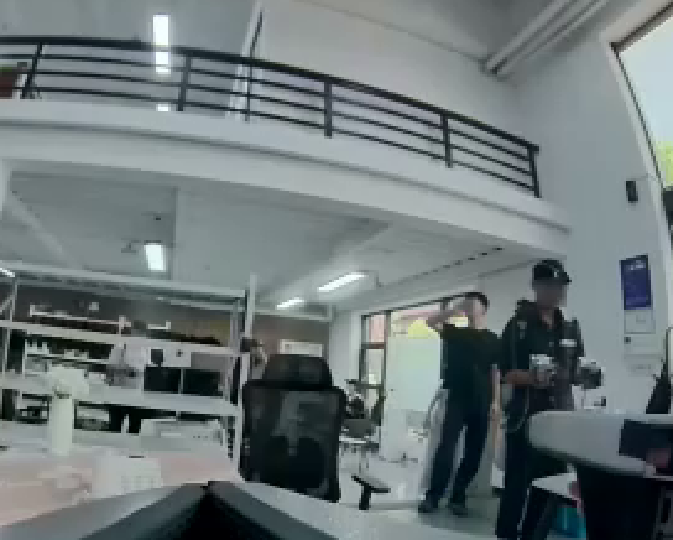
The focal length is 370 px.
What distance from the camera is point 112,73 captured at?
282.2 centimetres

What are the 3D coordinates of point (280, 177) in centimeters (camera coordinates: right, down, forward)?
(-39.3, -69.9, 276.9)

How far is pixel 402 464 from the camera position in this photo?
208.14 inches

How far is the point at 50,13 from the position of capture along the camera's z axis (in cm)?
408.9

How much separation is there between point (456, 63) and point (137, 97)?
3.737 meters

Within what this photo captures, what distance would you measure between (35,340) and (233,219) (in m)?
5.178

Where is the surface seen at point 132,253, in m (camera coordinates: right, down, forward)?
(-2.538, -0.233, 4.224)

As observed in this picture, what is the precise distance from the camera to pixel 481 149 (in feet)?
13.446

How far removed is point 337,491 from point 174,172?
226.0cm

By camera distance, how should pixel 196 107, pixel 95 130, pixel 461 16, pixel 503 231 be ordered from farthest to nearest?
1. pixel 461 16
2. pixel 503 231
3. pixel 196 107
4. pixel 95 130

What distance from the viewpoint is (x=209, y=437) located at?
2857 millimetres

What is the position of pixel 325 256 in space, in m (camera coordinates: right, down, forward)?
(-0.134, -0.173, 4.831)

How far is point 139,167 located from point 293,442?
2078 millimetres

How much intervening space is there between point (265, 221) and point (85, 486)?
11.312ft

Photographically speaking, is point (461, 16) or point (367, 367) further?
point (367, 367)

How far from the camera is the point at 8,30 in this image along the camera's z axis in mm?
4051

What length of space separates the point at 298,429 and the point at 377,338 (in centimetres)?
480.7

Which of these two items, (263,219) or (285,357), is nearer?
(285,357)

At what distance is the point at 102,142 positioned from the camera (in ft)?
7.453

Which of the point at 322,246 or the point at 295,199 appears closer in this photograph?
the point at 295,199

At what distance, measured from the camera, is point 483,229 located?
136.84 inches

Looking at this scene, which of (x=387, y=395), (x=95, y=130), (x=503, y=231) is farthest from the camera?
(x=387, y=395)

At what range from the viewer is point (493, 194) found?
354.6cm
